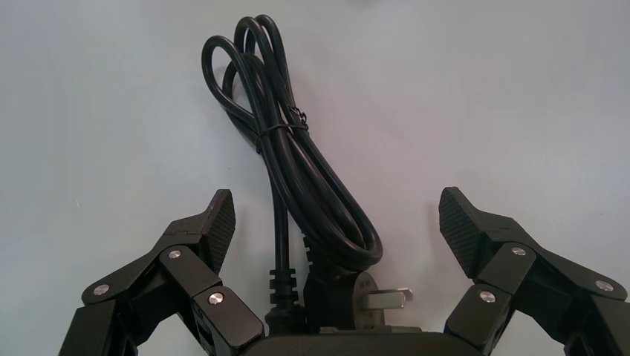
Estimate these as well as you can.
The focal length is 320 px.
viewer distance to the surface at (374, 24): 0.22 meters
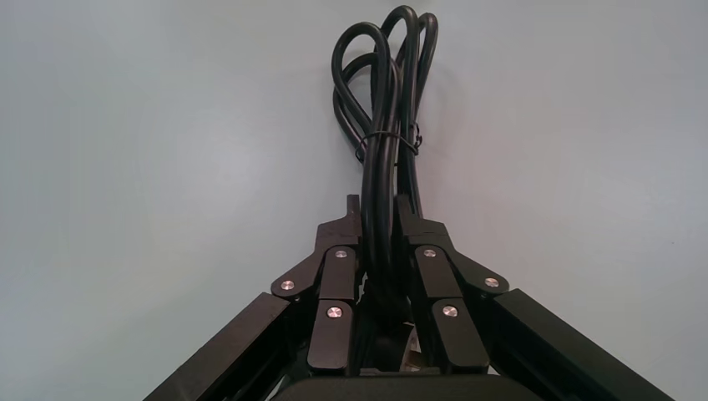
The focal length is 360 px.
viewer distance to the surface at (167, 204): 0.19 meters
